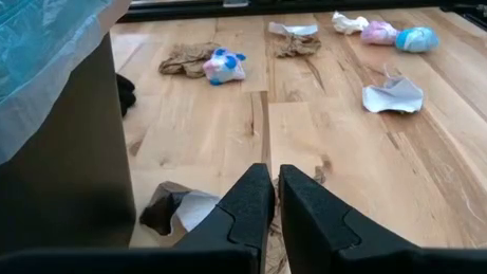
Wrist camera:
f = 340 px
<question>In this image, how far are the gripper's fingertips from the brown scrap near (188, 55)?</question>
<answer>My estimate: 415 mm.</answer>
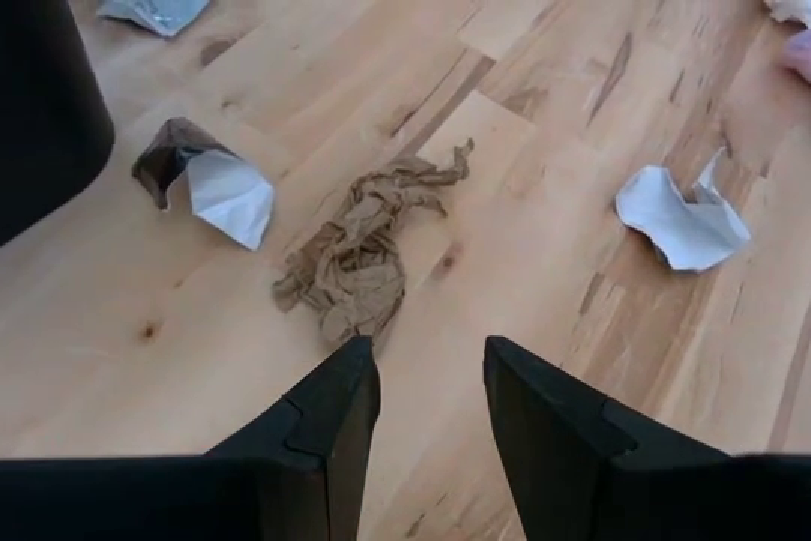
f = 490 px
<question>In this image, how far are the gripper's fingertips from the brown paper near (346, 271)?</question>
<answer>My estimate: 115 mm.</answer>
